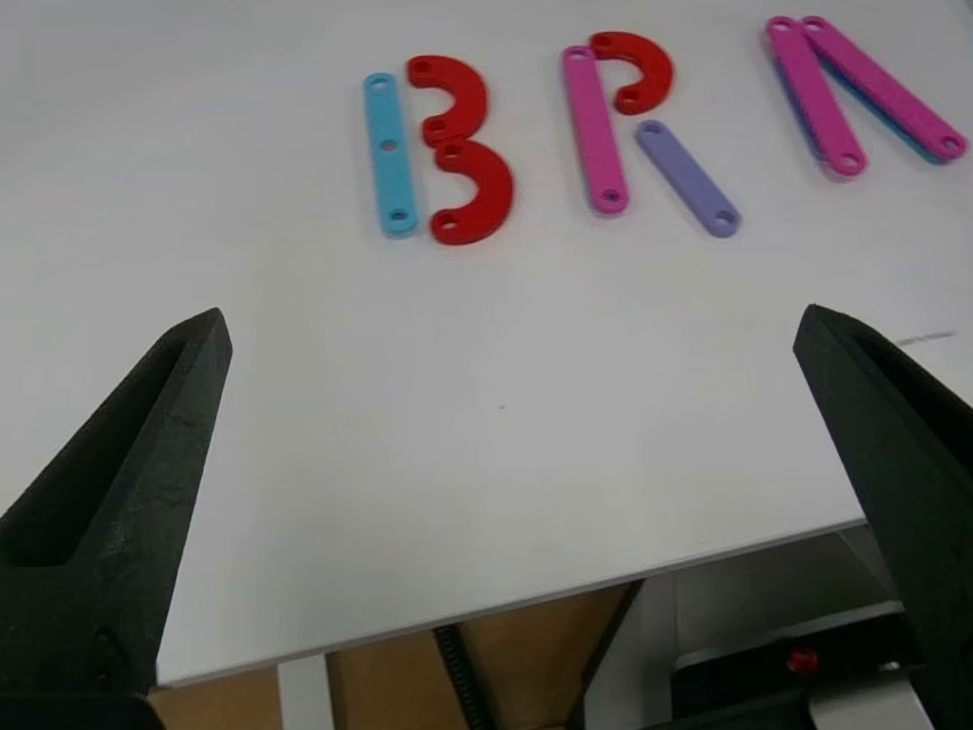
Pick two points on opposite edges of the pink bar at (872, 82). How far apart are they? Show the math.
Physical size ≈ 12.2 cm
Edges: (801, 22), (960, 156)
Size in the image = √((960 - 801)² + (156 - 22)²) = 208 px
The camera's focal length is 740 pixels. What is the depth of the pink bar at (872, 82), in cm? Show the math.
Depth = focal length · physical size / size in the image = 740 · 12.2 / 208 = 43.4 cm
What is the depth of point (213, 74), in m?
0.45
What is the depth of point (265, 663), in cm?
29.1
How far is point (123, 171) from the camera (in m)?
0.41
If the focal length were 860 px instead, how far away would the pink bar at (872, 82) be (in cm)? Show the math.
Depth = focal length · physical size / size in the image = 860 · 12.2 / 208 = 50.4 cm
